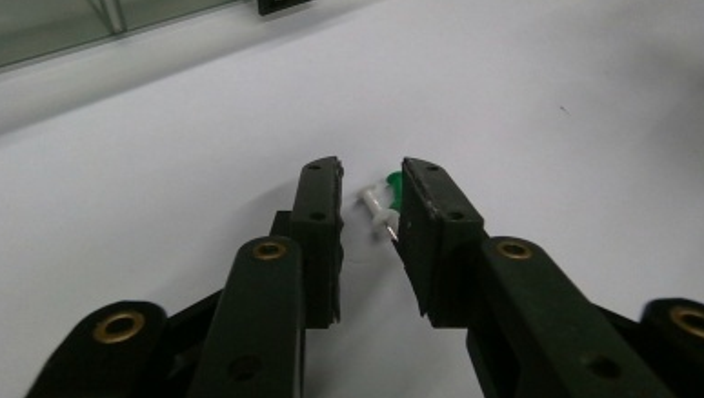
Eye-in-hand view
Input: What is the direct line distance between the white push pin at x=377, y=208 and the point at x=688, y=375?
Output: 3.0 inches.
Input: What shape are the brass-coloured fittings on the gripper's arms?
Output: They are round rings with a hole in the middle.
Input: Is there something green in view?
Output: Yes, there is.
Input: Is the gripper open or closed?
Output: It is open.
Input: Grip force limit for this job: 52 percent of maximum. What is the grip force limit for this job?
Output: 52 percent of maximum
